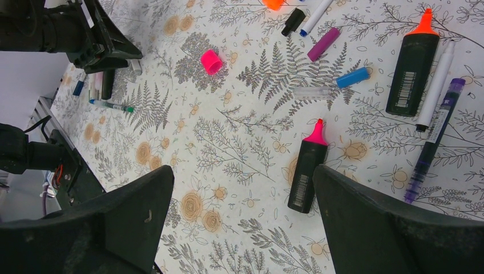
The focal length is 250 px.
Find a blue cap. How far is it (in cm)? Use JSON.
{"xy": [358, 75], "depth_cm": 24.9}
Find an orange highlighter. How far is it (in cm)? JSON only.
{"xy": [420, 40], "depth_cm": 21.8}
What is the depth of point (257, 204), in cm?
29.4
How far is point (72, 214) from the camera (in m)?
0.075
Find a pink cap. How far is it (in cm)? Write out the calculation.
Position in the image: (210, 61)
Edge pixels: (204, 53), (217, 71)
Span in the image = √((217 − 204)² + (71 − 53)²) = 22 px
Physical span ≈ 3.4 cm
Distance from the camera = focal length × physical span ÷ span in the image = 250 × 3.4 ÷ 22 = 38.6 cm
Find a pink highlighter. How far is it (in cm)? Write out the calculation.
Position in the image: (313, 150)
Edge pixels: (298, 211), (320, 119)
Span in the image = √((320 − 298)² + (211 − 119)²) = 95 px
Physical span ≈ 9.8 cm
Distance from the camera = focal length × physical span ÷ span in the image = 250 × 9.8 ÷ 95 = 25.8 cm
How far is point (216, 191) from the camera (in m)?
0.330
